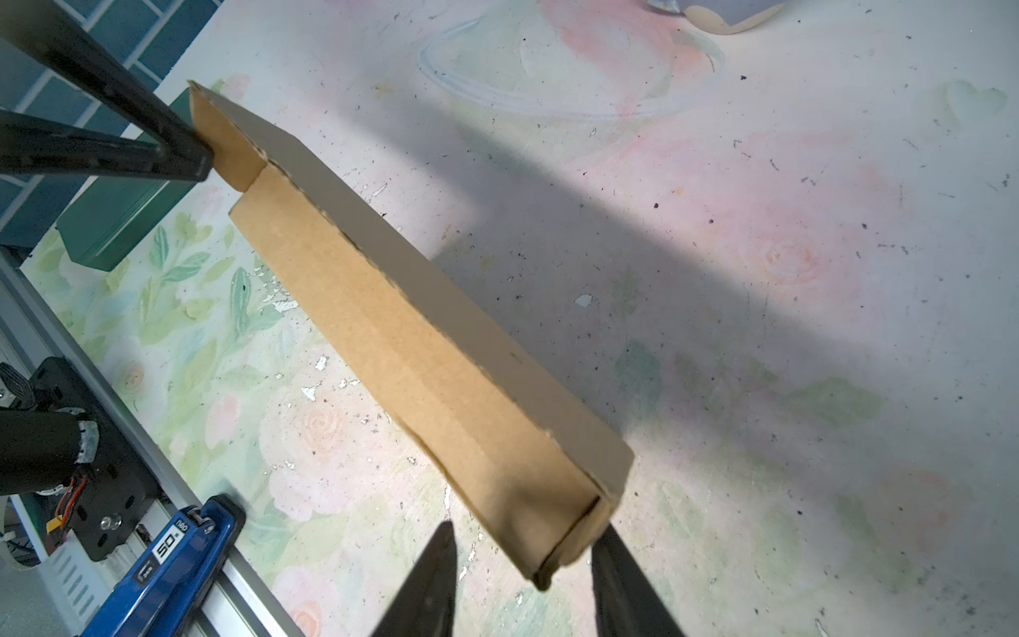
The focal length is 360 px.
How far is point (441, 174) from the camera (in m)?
0.323
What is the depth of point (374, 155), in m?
0.343
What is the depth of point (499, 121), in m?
0.323
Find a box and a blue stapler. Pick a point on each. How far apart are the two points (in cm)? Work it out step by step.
Box: pixel (355, 295), depth: about 14.1 cm
Blue stapler: pixel (150, 604), depth: about 25.1 cm
Difference in the image plane: about 27.3 cm
Depth difference = 25.1 - 14.1 = 11.0 cm
Distance = sqrt(difference in the image plane^2 + depth difference^2) = sqrt(27.3^2 + 11.0^2) = 29.4 cm
